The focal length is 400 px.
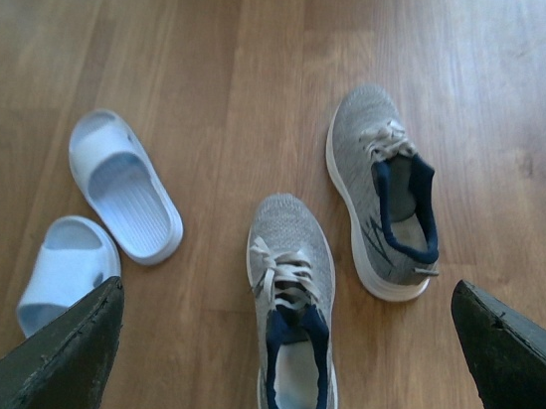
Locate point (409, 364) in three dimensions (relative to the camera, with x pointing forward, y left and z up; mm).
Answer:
(432, -147, -173)

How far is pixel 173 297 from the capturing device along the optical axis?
481 millimetres

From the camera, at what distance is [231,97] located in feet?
1.850

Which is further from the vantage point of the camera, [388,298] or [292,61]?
[292,61]

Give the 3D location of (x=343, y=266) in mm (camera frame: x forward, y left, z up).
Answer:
(468, -82, -73)

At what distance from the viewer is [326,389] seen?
0.372 metres

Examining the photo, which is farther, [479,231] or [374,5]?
[374,5]

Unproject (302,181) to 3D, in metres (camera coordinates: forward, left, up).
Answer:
(0.512, -0.038, 0.030)

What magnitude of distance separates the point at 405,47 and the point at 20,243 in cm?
60.5

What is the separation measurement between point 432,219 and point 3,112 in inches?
24.99

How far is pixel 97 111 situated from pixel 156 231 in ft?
0.679

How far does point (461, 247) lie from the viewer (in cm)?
47.2

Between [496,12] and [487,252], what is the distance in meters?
0.364

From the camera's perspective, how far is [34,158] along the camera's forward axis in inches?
22.23

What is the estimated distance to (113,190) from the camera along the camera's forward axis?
0.506 m

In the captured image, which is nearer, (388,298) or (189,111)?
(388,298)

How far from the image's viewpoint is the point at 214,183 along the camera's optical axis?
524 mm

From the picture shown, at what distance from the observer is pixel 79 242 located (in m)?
0.479

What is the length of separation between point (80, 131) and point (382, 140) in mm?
398

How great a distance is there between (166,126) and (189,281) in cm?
22.4

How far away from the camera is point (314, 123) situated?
0.539 meters
